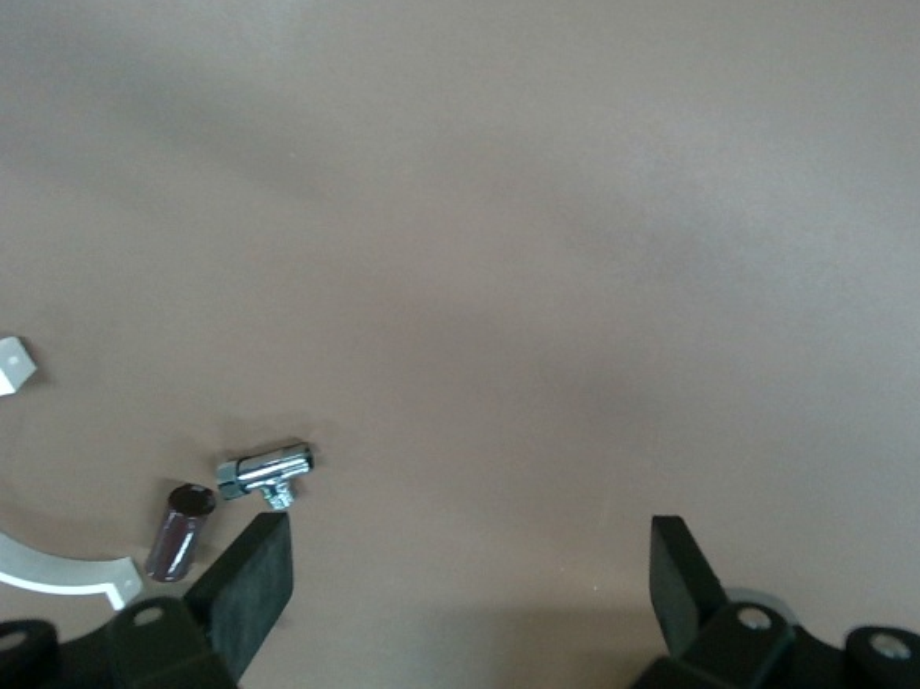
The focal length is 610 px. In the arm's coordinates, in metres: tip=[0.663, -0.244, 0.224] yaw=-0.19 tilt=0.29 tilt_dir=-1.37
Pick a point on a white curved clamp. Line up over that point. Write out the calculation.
White curved clamp: at (29, 570)
Going straight down, the gripper lands at: (448, 290)
Error right in the picture ≈ -0.291 m
Error up in the picture ≈ -0.178 m
Picture right, in the arm's axes = (cos(yaw), sin(yaw)) = (cos(-0.19), sin(-0.19)) = (0.982, -0.189)
Picture up, in the arm's axes = (-sin(yaw), cos(yaw)) = (0.189, 0.982)
Move = error right * picture right + error up * picture up = -0.291 * (0.982, -0.189) + (-0.178) * (0.189, 0.982) = (-0.319, -0.120) m
Target = tip + move = (0.663, -0.244) + (-0.319, -0.120) = (0.344, -0.364) m
Length of the move = sqrt((-0.319)^2 + (-0.120)^2) = 0.341 m
Lined up before the move (within 0.02 m)? 0.341 >= 0.02, so no
